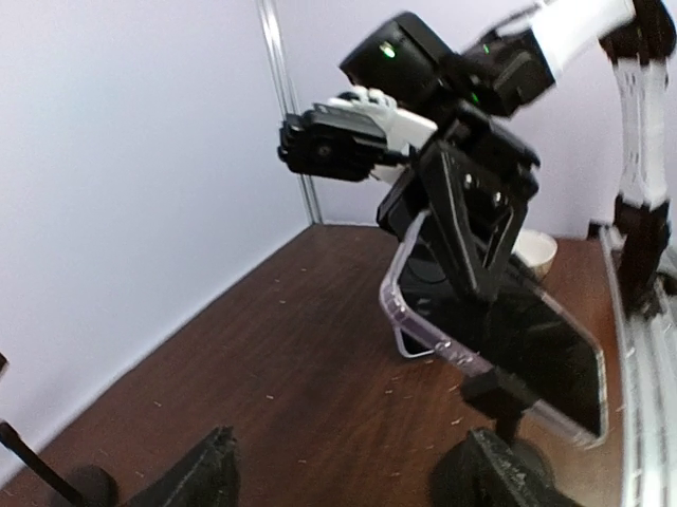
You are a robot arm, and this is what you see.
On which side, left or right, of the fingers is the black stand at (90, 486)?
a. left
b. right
a. left
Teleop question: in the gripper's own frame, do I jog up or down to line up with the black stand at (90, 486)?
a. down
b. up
a. down
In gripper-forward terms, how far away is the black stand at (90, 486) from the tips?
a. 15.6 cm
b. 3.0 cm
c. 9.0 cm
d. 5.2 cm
c. 9.0 cm
